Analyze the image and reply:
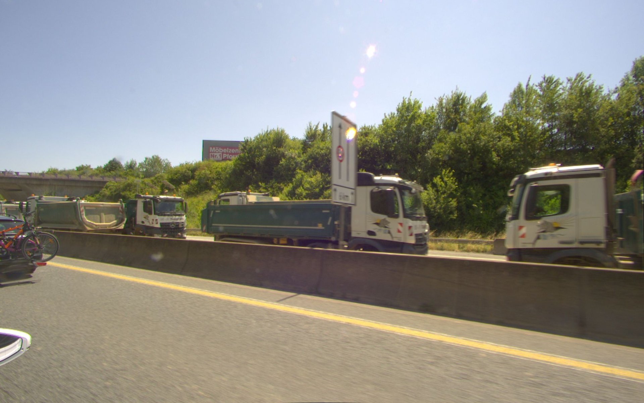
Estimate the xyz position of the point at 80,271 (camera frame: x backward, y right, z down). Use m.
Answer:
(-8.29, -6.08, 1.55)

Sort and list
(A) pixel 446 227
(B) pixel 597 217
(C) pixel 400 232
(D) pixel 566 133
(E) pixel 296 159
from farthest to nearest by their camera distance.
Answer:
(E) pixel 296 159 > (D) pixel 566 133 > (A) pixel 446 227 > (C) pixel 400 232 > (B) pixel 597 217

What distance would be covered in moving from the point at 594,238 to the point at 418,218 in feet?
13.5

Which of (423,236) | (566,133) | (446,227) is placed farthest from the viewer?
(566,133)

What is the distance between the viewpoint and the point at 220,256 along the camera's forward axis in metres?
7.81

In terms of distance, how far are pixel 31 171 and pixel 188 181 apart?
35.5m

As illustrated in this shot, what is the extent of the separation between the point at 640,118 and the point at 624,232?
82.4 ft

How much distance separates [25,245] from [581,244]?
12.2m

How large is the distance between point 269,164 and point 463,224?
1115 inches

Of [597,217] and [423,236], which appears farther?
[423,236]

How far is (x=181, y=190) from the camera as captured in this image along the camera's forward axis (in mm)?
56700

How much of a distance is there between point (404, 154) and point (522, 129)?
11483 mm

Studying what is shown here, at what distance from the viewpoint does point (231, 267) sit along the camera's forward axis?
7.54 m

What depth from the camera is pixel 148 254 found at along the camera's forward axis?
9.27 meters

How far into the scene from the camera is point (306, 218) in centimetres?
1114

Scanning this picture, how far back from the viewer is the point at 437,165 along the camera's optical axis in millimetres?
30372

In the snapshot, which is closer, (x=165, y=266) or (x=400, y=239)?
(x=165, y=266)

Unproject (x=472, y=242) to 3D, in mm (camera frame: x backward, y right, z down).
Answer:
(-21375, 9738, 2161)

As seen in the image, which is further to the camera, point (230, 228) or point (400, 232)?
point (230, 228)

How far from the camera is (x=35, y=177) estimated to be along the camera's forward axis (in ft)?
219

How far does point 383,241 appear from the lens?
10.0 m

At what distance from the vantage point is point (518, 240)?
324 inches

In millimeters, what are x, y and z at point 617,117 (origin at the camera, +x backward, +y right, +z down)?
(-25925, 23212, -6821)
